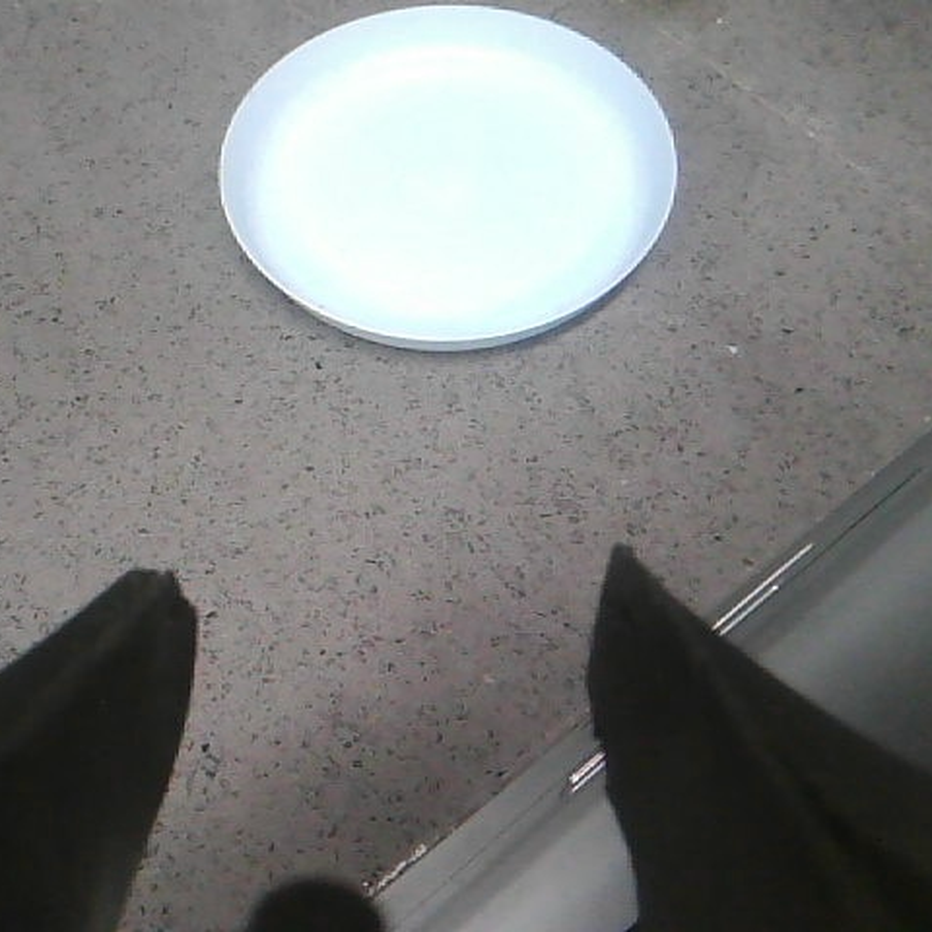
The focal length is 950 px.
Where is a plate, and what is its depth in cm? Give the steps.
Pixel: (449, 175)
Edges: (220, 177), (674, 177)
Size in pixels = 674 - 220 = 454 px
Actual size: about 18.1 cm
Depth = focal length * actual size / size in pixels = 950 * 18.1 / 454 = 37.9 cm
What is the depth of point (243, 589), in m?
0.317
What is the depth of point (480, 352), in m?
0.361
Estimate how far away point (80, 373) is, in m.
0.364
